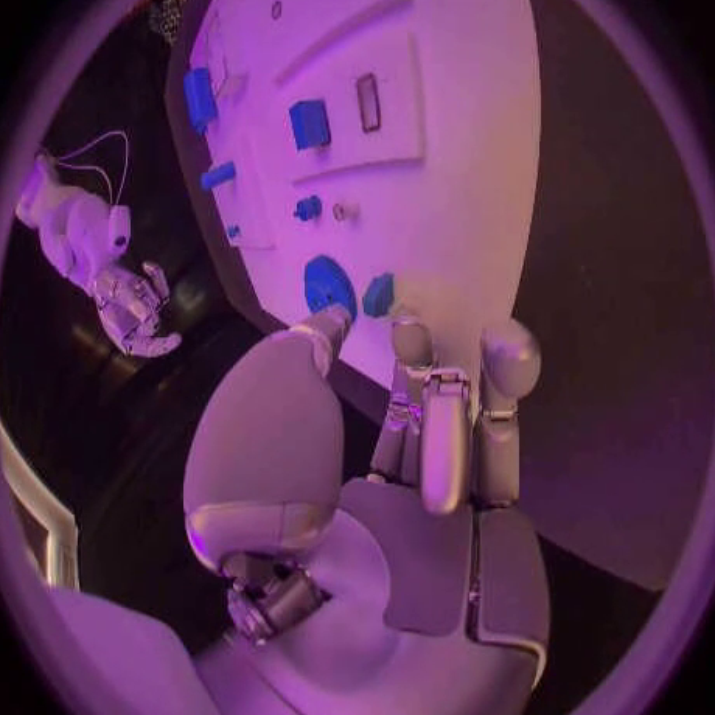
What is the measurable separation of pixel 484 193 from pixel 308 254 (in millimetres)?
162

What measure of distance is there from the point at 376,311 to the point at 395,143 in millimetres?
82

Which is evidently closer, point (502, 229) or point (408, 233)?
point (502, 229)

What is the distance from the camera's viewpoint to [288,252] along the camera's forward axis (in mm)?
220

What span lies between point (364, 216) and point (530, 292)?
0.108m

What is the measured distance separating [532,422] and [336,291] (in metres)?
0.180

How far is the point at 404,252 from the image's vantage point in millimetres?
126

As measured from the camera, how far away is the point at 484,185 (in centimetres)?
7.5

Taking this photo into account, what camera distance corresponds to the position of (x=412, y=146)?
8.0 cm

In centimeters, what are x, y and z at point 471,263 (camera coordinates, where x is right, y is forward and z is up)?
(6.2, 10.1, 4.1)

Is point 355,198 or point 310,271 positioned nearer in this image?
point 355,198

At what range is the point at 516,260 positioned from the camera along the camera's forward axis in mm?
84

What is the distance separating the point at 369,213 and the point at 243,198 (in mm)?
180

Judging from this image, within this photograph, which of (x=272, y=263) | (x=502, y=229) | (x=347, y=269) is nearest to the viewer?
(x=502, y=229)

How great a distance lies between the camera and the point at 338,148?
0.103 meters

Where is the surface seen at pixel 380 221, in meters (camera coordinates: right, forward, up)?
(0.014, 0.125, 0.070)

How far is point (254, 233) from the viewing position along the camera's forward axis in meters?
0.230

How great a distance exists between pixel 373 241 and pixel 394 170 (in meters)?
0.044

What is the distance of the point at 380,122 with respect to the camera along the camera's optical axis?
0.081 metres

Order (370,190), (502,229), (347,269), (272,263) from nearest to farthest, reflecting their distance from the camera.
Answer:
(502,229), (370,190), (347,269), (272,263)

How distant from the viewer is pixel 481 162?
0.070 m

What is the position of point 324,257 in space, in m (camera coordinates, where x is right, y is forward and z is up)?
(-0.029, 0.175, 0.070)

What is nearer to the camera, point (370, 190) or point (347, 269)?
point (370, 190)
